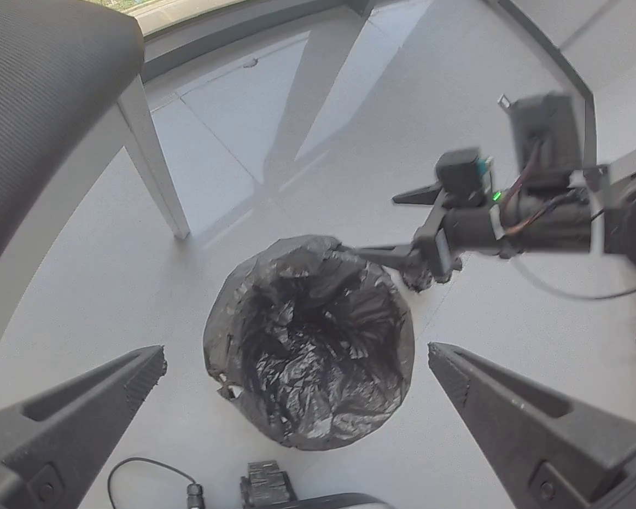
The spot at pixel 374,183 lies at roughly 27 in from the camera.
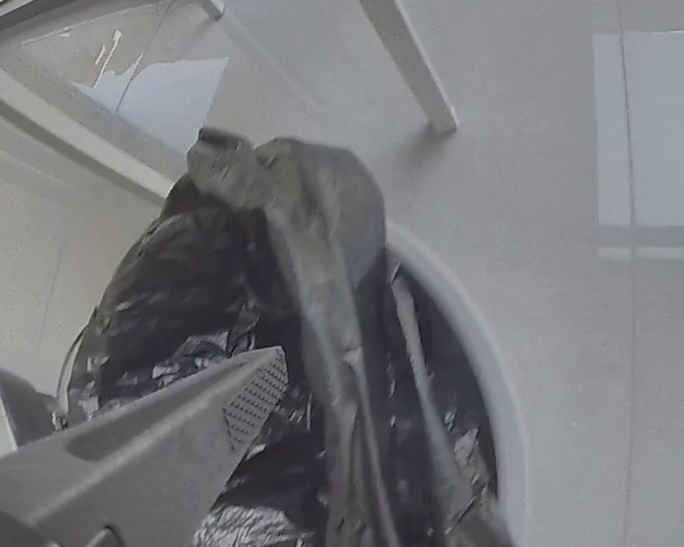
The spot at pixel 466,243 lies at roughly 16 in from the camera.
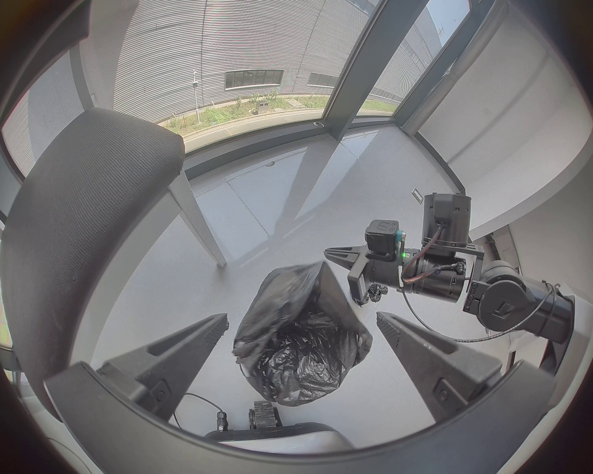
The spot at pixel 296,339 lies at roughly 12 in from the camera.
